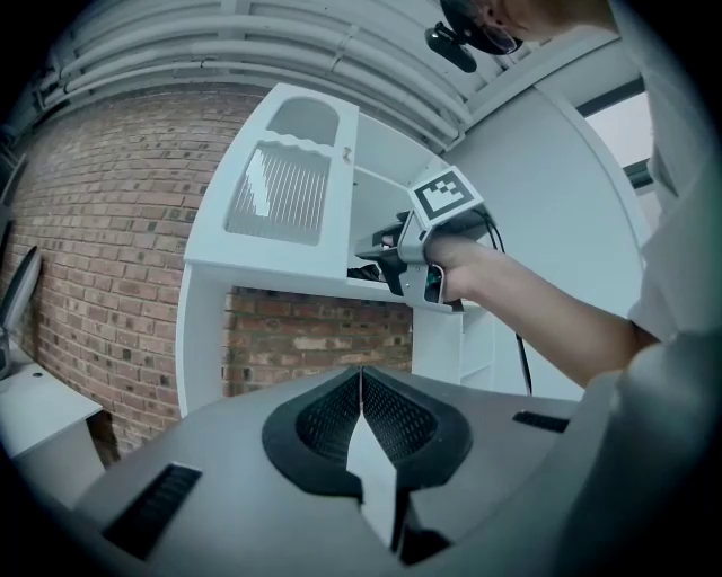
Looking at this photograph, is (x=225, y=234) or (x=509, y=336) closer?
(x=225, y=234)

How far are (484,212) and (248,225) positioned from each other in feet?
1.17

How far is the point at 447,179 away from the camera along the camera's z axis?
15.8 cm

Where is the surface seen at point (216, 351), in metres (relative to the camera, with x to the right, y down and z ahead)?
(-0.378, 0.171, 0.354)

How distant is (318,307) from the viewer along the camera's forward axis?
2.032 feet

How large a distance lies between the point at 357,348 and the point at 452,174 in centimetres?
64.6

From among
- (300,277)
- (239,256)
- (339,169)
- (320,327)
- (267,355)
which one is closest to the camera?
(239,256)

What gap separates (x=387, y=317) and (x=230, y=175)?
72.1 centimetres

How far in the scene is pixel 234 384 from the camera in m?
0.45

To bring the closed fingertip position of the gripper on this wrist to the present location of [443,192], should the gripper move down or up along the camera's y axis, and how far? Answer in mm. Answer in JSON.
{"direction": "up", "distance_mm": 154}

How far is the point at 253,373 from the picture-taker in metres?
0.48

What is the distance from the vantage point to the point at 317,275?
0.31 metres

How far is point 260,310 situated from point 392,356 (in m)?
0.58

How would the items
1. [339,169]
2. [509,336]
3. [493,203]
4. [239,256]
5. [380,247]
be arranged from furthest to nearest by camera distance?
[493,203] > [509,336] > [339,169] > [239,256] > [380,247]

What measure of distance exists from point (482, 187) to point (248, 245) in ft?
5.01

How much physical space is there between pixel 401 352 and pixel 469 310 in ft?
1.25

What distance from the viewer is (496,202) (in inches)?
37.00

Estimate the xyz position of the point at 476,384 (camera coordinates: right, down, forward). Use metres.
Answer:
(0.530, 0.450, 0.623)

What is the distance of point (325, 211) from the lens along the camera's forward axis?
33.0 cm

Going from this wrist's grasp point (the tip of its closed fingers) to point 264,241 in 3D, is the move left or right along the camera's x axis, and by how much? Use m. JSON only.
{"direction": "left", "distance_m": 0.176}

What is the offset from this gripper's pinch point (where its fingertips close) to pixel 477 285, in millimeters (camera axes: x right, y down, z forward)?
(123, -54, 57)

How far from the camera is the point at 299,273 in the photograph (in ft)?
0.97

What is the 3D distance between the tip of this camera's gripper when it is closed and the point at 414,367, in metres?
0.66

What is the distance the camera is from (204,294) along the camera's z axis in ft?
0.93

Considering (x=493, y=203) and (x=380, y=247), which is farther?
(x=493, y=203)

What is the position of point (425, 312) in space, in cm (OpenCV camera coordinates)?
(25.9, 10.5, 64.1)
